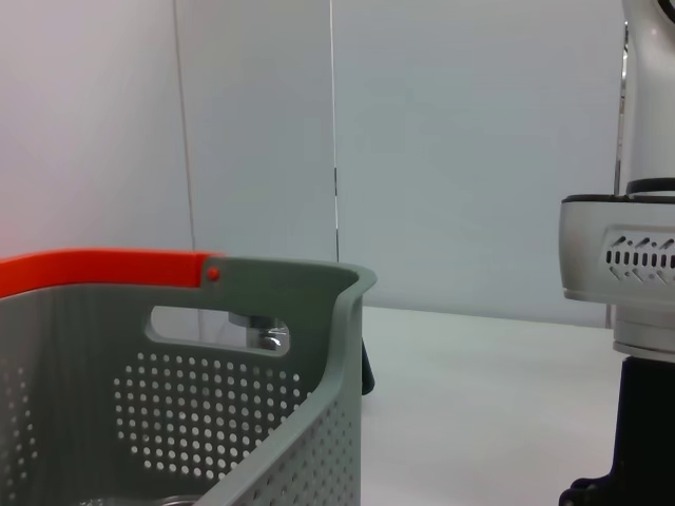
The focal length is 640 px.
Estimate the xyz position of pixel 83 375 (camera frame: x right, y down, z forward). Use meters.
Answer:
(-0.172, 0.083, 0.452)

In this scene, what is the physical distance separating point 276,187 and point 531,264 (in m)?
0.40

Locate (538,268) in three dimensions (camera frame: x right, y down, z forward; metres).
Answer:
(0.283, 0.014, 0.878)

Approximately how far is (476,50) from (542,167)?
7.01 inches

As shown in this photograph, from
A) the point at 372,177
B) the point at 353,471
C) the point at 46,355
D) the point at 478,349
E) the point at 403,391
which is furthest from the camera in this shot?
the point at 372,177

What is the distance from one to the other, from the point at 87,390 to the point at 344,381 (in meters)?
0.24

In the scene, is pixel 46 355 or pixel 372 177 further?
pixel 372 177

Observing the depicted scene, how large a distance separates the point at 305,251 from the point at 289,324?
24.47 inches

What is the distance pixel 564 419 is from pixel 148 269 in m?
0.40

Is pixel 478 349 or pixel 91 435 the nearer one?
pixel 91 435

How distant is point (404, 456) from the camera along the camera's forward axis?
532mm

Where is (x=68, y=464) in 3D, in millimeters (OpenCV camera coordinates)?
(-183, 145, 454)

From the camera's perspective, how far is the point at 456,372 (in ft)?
2.32

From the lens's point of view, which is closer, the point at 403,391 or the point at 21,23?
the point at 21,23

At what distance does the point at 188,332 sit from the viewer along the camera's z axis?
63.8 cm

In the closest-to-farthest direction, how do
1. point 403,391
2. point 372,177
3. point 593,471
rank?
point 593,471, point 403,391, point 372,177

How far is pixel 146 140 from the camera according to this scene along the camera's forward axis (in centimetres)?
56.3

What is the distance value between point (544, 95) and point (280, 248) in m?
0.45

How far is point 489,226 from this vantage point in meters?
0.89

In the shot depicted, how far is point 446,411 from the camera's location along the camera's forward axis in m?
0.61

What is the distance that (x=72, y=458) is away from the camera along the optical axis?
1.492ft

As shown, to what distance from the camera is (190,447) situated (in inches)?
17.60

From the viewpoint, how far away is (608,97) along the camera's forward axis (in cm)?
80.3
